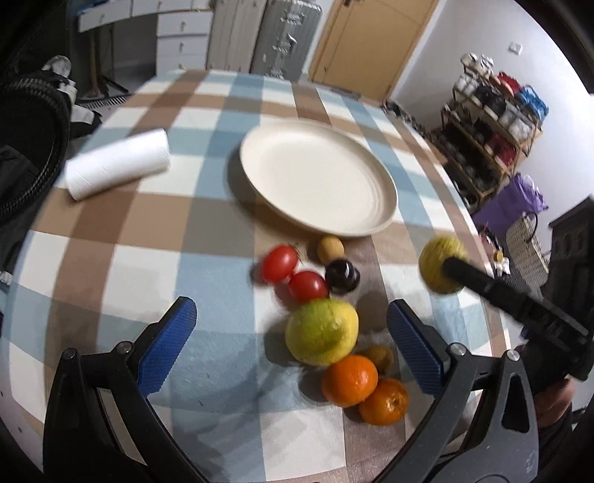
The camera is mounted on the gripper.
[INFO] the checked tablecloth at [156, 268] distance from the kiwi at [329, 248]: 15.3 cm.
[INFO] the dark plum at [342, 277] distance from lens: 17.0 cm.
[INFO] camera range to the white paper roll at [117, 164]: 17.5 cm.
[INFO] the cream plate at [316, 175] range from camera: 27.9 cm.
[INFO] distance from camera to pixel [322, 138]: 31.9 cm.
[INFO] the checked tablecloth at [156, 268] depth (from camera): 16.8 cm.
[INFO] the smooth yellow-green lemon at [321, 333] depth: 13.2 cm.
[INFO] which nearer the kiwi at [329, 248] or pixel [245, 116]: The kiwi at [329, 248].
